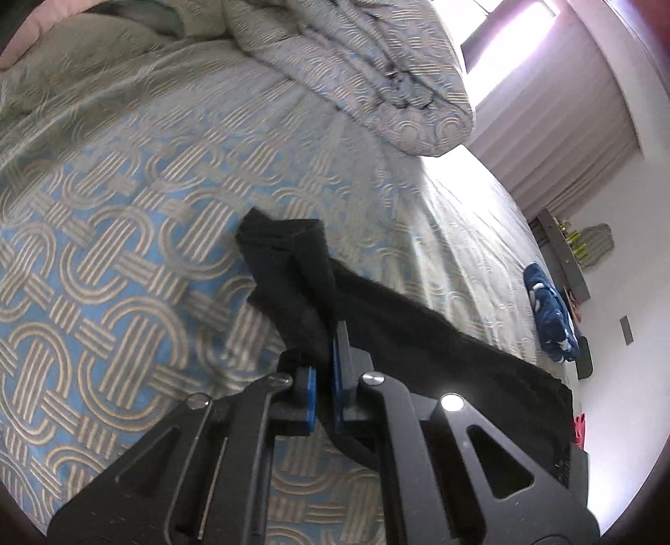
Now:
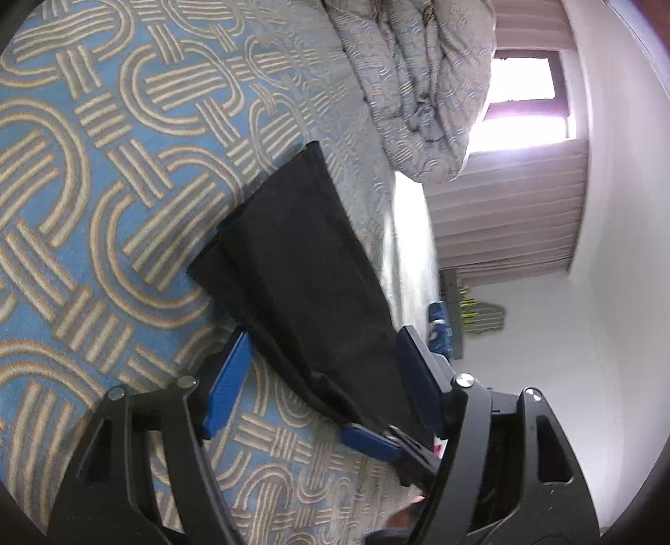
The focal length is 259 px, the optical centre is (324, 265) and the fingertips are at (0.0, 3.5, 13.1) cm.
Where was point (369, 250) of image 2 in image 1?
[397, 266]
